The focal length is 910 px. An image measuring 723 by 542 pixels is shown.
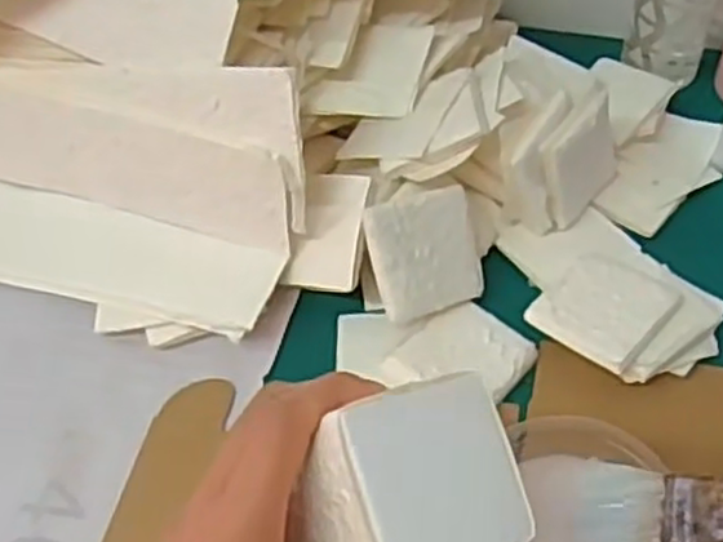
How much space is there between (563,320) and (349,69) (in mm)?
211

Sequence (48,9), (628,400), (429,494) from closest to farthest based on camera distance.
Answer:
1. (429,494)
2. (628,400)
3. (48,9)

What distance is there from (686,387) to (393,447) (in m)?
0.255

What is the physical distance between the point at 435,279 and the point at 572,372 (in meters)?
0.097

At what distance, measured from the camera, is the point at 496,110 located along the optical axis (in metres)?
0.541

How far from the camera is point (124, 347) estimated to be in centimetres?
55.2

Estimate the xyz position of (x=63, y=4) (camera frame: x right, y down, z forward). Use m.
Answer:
(-0.165, -0.154, 0.561)

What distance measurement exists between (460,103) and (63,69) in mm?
233

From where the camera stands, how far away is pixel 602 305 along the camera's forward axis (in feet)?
1.709

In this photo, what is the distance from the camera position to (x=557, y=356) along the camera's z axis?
0.524m

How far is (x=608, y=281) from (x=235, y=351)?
22.1 cm

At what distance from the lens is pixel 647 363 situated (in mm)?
500

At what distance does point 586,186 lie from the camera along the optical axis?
22.49 inches

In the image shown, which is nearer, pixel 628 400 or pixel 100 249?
pixel 628 400

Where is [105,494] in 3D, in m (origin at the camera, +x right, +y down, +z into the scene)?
(-0.127, 0.115, 0.508)

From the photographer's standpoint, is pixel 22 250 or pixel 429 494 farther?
pixel 22 250

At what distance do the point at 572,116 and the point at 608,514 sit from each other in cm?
25.8

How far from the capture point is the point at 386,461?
32.0 cm

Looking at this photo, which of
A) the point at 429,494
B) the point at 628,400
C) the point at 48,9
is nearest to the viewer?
the point at 429,494

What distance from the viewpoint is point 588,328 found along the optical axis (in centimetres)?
51.4

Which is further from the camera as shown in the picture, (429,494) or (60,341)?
(60,341)

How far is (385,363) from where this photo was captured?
1.720 ft

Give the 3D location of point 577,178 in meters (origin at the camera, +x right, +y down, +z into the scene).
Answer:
(0.138, -0.058, 0.560)
